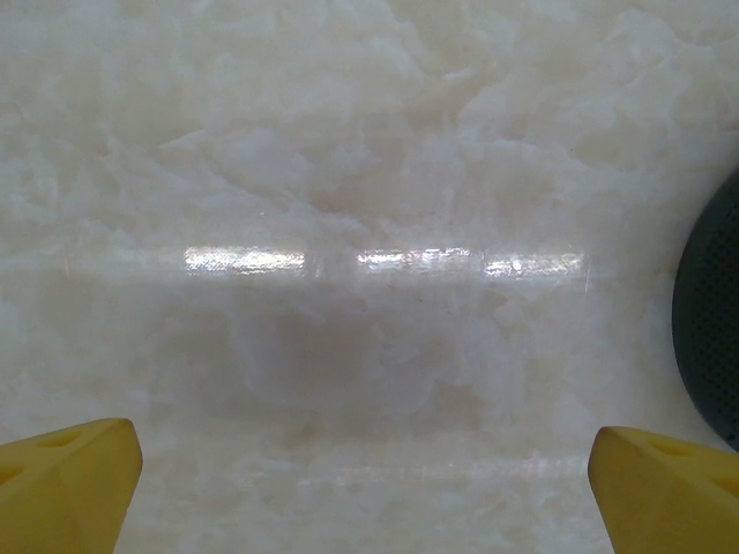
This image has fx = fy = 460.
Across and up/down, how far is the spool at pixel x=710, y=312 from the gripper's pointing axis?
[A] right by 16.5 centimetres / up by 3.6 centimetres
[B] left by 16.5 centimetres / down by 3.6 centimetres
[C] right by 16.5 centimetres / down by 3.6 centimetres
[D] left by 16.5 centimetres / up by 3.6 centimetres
[C]
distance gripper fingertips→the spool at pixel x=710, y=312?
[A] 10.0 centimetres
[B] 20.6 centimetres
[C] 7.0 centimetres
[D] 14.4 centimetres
[B]
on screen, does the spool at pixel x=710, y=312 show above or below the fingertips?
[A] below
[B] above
[B]
